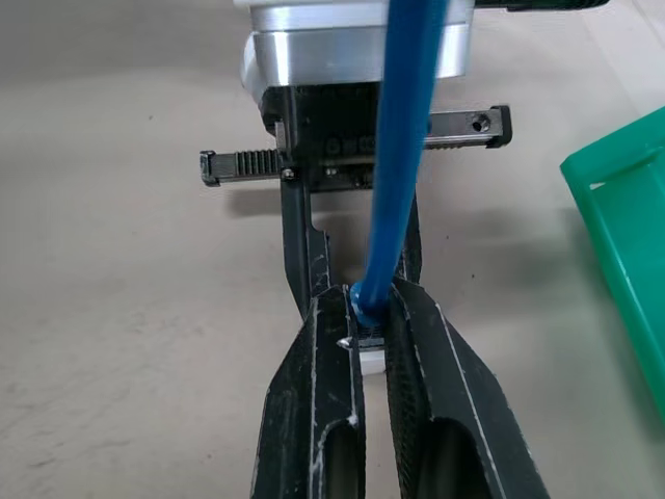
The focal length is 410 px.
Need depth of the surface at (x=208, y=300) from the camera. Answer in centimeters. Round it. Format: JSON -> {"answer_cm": 15}
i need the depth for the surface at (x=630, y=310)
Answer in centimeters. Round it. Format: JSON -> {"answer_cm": 14}
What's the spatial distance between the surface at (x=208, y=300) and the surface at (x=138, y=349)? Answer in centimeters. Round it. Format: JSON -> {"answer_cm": 3}
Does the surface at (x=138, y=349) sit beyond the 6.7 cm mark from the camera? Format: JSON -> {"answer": true}
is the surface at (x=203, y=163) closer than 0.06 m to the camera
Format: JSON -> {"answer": false}
